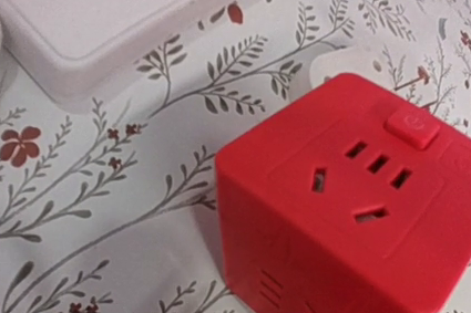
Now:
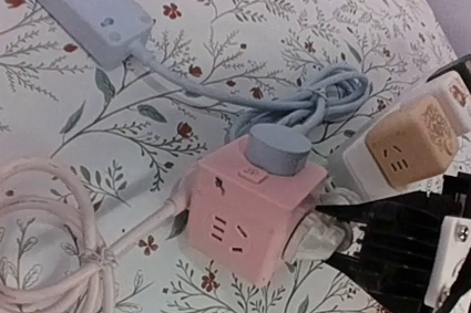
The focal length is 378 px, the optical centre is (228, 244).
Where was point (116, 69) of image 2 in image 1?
out of view
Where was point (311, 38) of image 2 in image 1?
out of view
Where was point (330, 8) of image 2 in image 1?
out of view
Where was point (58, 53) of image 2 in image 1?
out of view
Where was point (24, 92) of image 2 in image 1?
out of view
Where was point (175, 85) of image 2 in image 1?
out of view
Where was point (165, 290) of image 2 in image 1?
out of view
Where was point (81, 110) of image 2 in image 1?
out of view
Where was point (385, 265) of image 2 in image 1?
out of view
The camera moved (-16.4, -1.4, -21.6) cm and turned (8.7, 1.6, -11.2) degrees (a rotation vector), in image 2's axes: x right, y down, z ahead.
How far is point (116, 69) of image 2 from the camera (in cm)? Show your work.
Same point in image 1: out of view, so can't triangulate
Estimated depth ≈ 24.3 cm
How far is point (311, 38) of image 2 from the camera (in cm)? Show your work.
Same point in image 1: out of view, so can't triangulate
Estimated depth ≈ 33.7 cm
